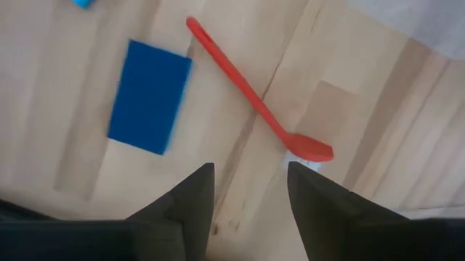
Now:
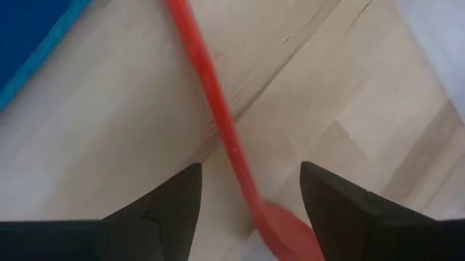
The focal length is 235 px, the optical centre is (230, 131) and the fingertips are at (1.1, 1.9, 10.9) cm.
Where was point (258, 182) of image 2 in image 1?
[283, 125]
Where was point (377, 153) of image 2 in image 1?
[359, 89]
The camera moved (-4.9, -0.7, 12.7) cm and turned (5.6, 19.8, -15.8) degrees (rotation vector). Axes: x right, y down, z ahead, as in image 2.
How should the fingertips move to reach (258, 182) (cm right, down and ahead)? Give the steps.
Same point in image 1: (283, 125)
Lens distortion: small
Corrected for the turn = (283, 125) rotated by (-5.6, -19.8, 15.8) degrees = (198, 151)
Parallax in x = 198 - 258 = -60 px
Pixels from centre = 198 - 230 = -32 px
Depth = (focal length · move right - pixels from centre · move ahead) / parallax = (235 · (-4.9) - (-32) · 12.7) / (-60) = (-1151.5 - (-406.4)) / (-60) = -745.1 / (-60) = 12.4 cm
Right of the camera = (x - centre x) · depth / focal length = (258 - 230) · 12.4 / 235 = 1.5 cm
Down from the camera = (y - centre y) · depth / focal length = (182 - 131) · 12.4 / 235 = 2.7 cm
From the fingertips = (right, down, depth) - fingertips = (1.5, 2.7, 12.4) - (1.1, 1.9, 10.9) = (0.4, 0.8, 1.5) cm
Between the fingers? maybe
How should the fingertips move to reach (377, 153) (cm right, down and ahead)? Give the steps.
Same point in image 1: (359, 89)
Lens distortion: small
Corrected for the turn = (359, 89) rotated by (-5.6, -19.8, 15.8) degrees = (270, 138)
Parallax in x = 270 - 377 = -107 px
Pixels from centre = 270 - 230 = 40 px
Depth = (focal length · move right - pixels from centre · move ahead) / parallax = (235 · (-4.9) - 40 · 12.7) / (-107) = (-1151.5 - 508) / (-107) = -1659.5 / (-107) = 15.5 cm
Right of the camera = (x - centre x) · depth / focal length = (377 - 230) · 15.5 / 235 = 9.7 cm
Down from the camera = (y - centre y) · depth / focal length = (153 - 131) · 15.5 / 235 = 1.5 cm
From the fingertips = (right, down, depth) - fingertips = (9.7, 1.5, 15.5) - (1.1, 1.9, 10.9) = (8.6, -0.4, 4.6) cm
Between the fingers? no
